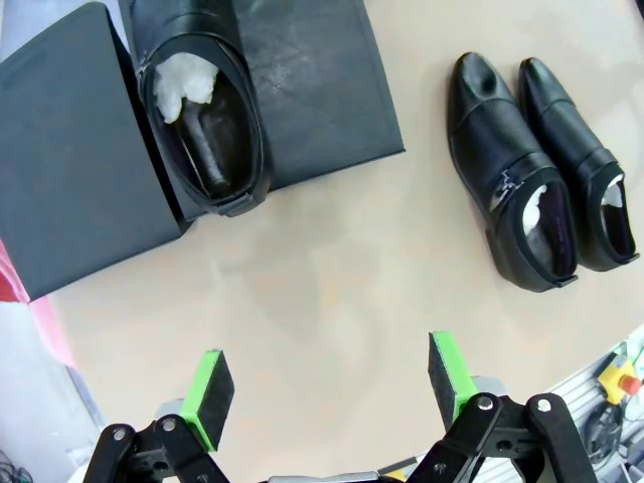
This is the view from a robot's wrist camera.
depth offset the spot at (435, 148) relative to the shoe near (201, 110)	121 mm
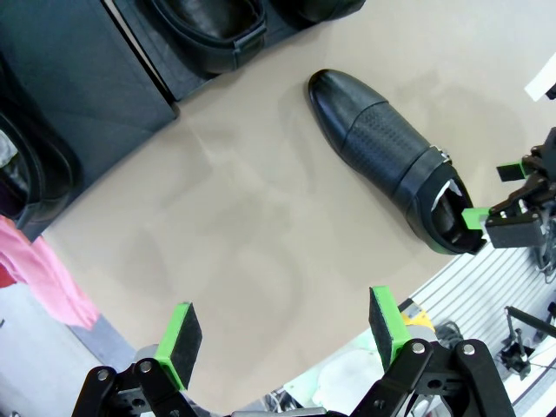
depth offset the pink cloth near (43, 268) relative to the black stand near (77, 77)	476 mm
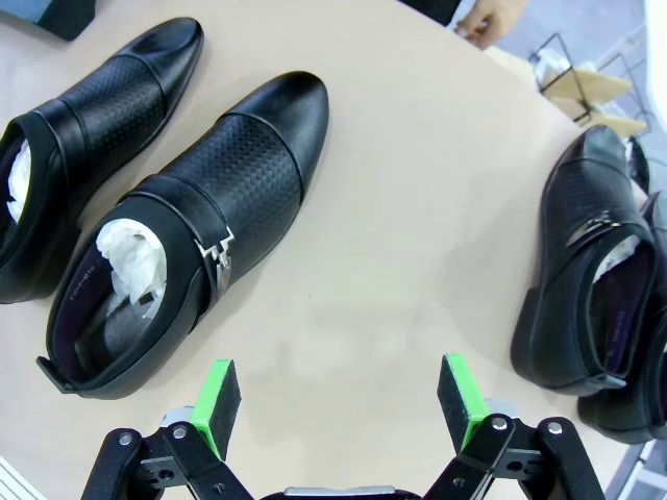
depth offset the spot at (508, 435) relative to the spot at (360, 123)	-212 mm
